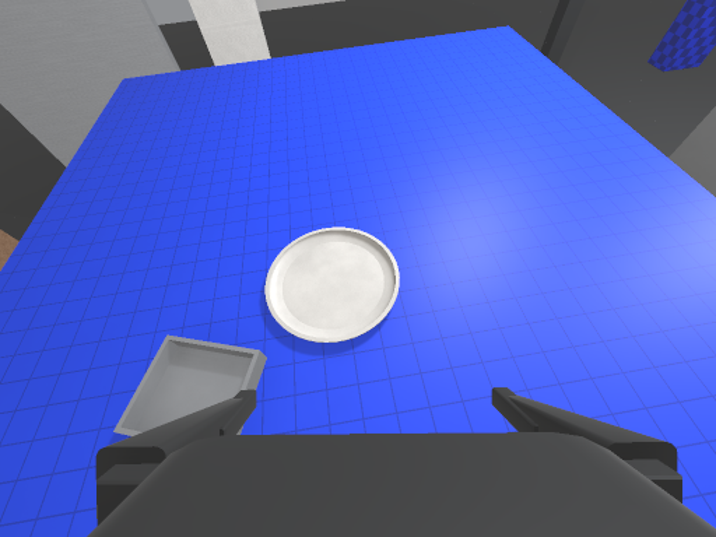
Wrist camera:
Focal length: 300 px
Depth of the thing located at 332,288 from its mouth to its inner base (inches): 0.4 inches
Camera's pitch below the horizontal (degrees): 56°
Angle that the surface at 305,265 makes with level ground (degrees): 0°
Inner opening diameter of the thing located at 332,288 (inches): 6.3 inches
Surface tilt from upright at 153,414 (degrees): 89°
